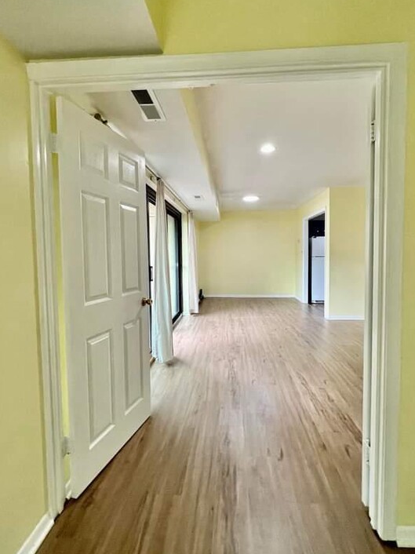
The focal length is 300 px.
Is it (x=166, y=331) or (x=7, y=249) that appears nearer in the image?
(x=7, y=249)

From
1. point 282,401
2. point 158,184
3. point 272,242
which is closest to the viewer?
point 282,401

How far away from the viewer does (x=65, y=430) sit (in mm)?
1642

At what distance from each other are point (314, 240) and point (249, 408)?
6.11 meters

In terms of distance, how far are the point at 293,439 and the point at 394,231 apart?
61.5 inches

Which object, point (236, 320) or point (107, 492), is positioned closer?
point (107, 492)

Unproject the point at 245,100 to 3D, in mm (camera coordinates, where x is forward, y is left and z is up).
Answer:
(2278, -303, 1381)

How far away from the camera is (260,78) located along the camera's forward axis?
4.05 ft

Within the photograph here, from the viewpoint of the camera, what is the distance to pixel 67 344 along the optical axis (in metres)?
1.51

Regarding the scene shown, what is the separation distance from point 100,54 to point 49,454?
1.82 meters

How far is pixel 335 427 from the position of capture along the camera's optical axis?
218cm

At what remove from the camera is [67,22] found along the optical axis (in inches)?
43.2

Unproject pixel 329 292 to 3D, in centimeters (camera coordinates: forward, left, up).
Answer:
(571, -236, -28)

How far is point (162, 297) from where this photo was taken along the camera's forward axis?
11.3 feet

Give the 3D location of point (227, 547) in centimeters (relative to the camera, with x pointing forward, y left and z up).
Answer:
(132, -9, -115)

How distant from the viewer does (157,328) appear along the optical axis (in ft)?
11.6

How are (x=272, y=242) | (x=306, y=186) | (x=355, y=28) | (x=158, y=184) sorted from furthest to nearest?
(x=272, y=242) > (x=306, y=186) > (x=158, y=184) > (x=355, y=28)

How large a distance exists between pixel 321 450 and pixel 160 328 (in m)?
2.09

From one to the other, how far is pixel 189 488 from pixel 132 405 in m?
0.68

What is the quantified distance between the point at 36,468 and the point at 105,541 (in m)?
0.44

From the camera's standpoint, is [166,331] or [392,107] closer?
[392,107]

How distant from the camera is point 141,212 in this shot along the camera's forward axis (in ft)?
7.25

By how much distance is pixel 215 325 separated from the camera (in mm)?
5460
